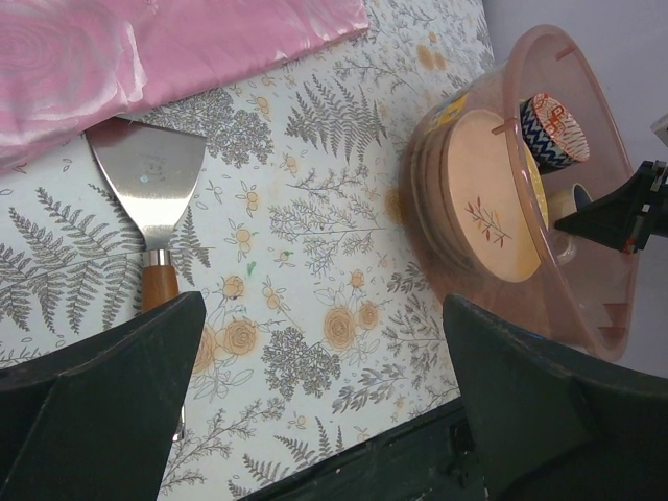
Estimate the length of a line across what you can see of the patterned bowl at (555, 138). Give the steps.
True span ~ 10.8 cm
Edge pixels: (533, 97), (569, 165)
Span in the image = sqrt((569 - 533)**2 + (165 - 97)**2) = 77 px
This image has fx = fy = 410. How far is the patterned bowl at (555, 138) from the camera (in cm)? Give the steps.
Distance from the camera = focal length * true span / span in the image = 410 * 10.8 / 77 = 57.5 cm
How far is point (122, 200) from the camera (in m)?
0.276
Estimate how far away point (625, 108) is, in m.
0.656
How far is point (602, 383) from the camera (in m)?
0.069
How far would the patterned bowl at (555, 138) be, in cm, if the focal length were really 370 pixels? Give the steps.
Distance from the camera = focal length * true span / span in the image = 370 * 10.8 / 77 = 51.9 cm
